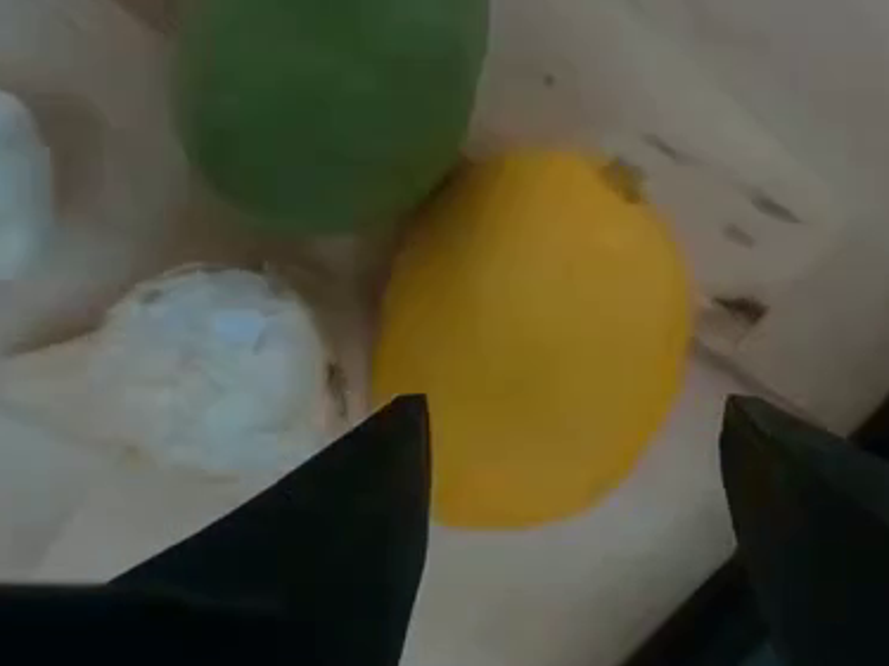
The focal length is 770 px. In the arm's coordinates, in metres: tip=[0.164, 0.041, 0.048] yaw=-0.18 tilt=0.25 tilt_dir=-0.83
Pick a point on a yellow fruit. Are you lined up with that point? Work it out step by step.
Yellow fruit: pixel (534, 337)
Where the gripper would land: (561, 366)
Error right in the picture: about -0.004 m
Error up in the picture: about 0.004 m
Picture right, in the arm's axes = (cos(yaw), sin(yaw)) = (cos(-0.18), sin(-0.18)) = (0.984, -0.179)
Picture up, in the arm's axes = (-sin(yaw), cos(yaw)) = (0.179, 0.984)
Move = error right * picture right + error up * picture up = -0.004 * (0.984, -0.179) + 0.004 * (0.179, 0.984) = (-0.003, 0.005) m
Goal = tip + move = (0.164, 0.041) + (-0.003, 0.005) = (0.161, 0.046) m
Distance to move = sqrt((-0.003)^2 + 0.005^2) = 0.006 m
Lined up (within 0.02 m)? 0.006 < 0.02, so yes
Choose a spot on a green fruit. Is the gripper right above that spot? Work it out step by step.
Green fruit: pixel (330, 36)
Where the gripper would land: (561, 366)
Error right in the picture: about -0.030 m
Error up in the picture: about 0.048 m
Picture right, in the arm's axes = (cos(yaw), sin(yaw)) = (cos(-0.18), sin(-0.18)) = (0.984, -0.179)
Picture up, in the arm's axes = (-sin(yaw), cos(yaw)) = (0.179, 0.984)
Move = error right * picture right + error up * picture up = -0.030 * (0.984, -0.179) + 0.048 * (0.179, 0.984) = (-0.021, 0.053) m
Goal = tip + move = (0.164, 0.041) + (-0.021, 0.053) = (0.143, 0.094) m
Distance to move = sqrt((-0.021)^2 + 0.053^2) = 0.057 m
Lined up (within 0.02 m)? 0.057 >= 0.02, so no
